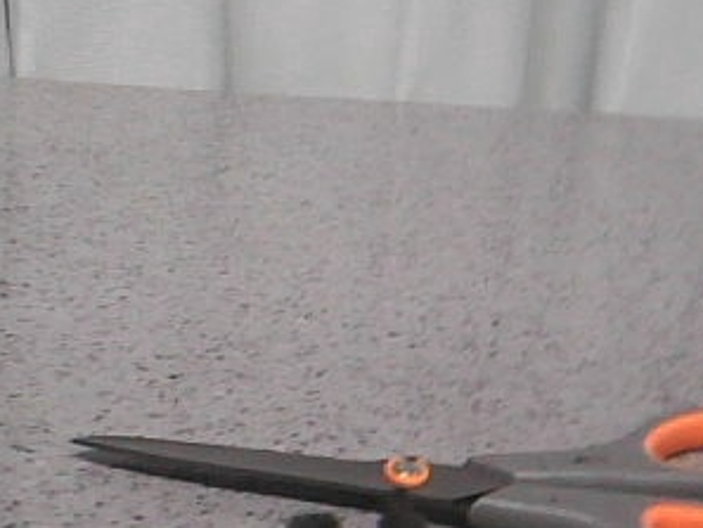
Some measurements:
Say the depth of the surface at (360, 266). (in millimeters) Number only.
407
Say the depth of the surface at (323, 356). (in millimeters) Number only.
344
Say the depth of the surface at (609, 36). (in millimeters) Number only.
615
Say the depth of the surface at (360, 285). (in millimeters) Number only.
393
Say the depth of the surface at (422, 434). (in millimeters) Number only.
309
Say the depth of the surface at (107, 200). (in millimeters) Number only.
444
